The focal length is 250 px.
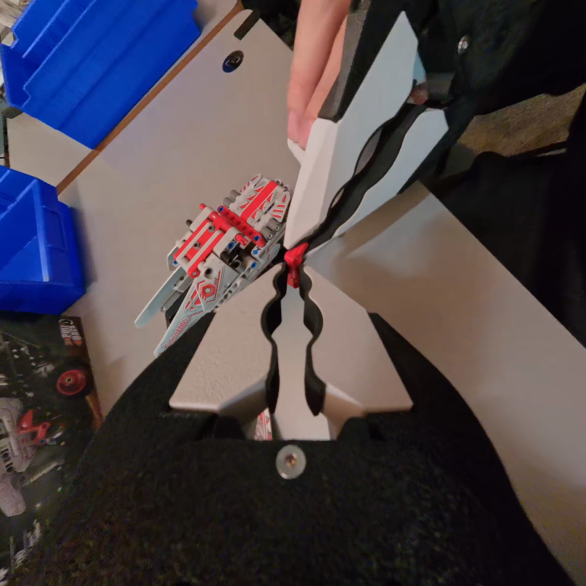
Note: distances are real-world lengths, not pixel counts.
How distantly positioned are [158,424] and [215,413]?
0.013 meters

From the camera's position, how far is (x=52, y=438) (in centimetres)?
25.1

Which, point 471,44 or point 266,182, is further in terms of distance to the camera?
point 266,182

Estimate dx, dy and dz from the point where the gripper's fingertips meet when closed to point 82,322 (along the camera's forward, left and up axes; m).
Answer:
(0.197, 0.299, -0.057)

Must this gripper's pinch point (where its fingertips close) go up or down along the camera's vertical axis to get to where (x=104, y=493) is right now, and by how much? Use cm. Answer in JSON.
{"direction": "down", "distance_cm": 5.4}

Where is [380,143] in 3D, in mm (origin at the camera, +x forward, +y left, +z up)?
(132, -47, 80)

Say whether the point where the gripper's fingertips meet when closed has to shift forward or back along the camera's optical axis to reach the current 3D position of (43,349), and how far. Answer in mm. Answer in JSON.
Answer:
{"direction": "forward", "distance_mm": 138}

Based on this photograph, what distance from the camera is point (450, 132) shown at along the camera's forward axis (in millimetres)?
134

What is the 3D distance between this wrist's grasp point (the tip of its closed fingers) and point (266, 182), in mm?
85

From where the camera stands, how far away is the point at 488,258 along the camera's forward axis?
7.39 inches

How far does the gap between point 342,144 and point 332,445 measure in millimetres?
113

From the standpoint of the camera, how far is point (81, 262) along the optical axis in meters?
0.381

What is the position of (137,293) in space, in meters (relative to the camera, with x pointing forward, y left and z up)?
(0.322, 0.203, 0.000)

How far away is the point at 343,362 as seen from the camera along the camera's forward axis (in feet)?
0.250

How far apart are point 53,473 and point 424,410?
0.346m

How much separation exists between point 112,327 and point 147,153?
263 millimetres

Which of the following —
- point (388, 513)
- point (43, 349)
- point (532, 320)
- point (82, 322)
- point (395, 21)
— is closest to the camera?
point (388, 513)

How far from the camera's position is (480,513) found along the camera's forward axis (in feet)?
0.143

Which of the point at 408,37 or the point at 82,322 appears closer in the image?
the point at 408,37

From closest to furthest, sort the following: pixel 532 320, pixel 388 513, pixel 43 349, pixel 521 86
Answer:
pixel 388 513
pixel 532 320
pixel 521 86
pixel 43 349

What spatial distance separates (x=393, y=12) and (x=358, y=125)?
34mm

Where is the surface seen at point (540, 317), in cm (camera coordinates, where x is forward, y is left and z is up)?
(17.0, -17.1, -1.7)

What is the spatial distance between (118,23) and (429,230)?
48.2 cm

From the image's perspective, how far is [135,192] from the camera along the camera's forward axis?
1.202 ft

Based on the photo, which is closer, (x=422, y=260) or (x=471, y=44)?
(x=471, y=44)

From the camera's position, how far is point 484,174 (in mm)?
294

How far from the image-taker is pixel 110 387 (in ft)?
1.002
